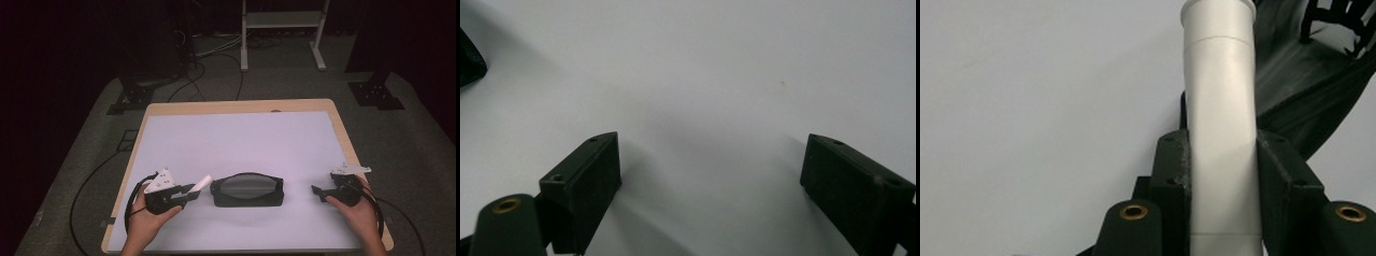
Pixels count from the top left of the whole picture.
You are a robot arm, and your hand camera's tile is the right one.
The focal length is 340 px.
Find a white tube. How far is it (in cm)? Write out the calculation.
Position in the image: (1220, 113)
Edges: (1189, 136), (1256, 134)
Size in pixels = sqrt((1256 - 1189)^2 + (136 - 134)^2) = 67 px
True size: about 2.1 cm
Depth = focal length * true size / size in pixels = 340 * 2.1 / 67 = 10.7 cm
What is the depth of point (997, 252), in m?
0.173
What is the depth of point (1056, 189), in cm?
19.9
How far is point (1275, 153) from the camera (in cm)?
9.0
